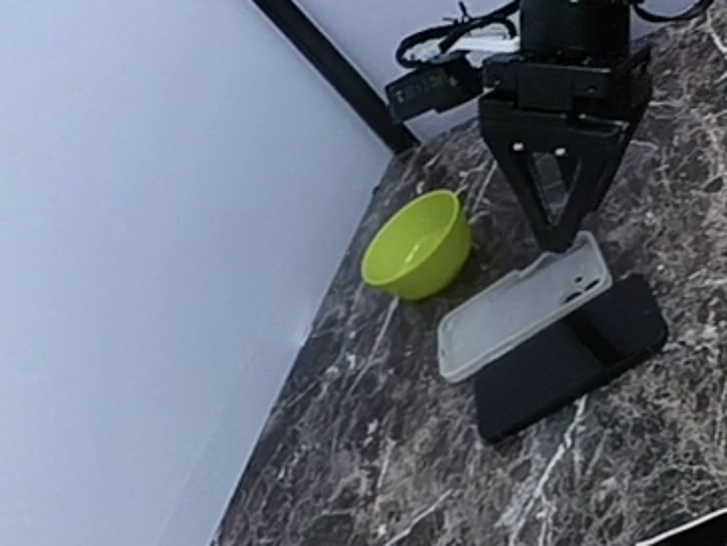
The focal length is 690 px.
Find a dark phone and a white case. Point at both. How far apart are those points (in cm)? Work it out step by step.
Dark phone: at (577, 356), depth ≈ 44.8 cm
White case: at (537, 296), depth ≈ 52.5 cm
Offset in the image plane ≈ 3.7 cm
Depth offset = 52.5 - 44.8 = 7.7 cm
Straight-line distance = sqrt(offset in the image plane^2 + depth offset^2) = sqrt(3.7^2 + 7.7^2) = 8.5 cm
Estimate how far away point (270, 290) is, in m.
0.777
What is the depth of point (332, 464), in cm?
55.6
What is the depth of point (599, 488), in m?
0.369
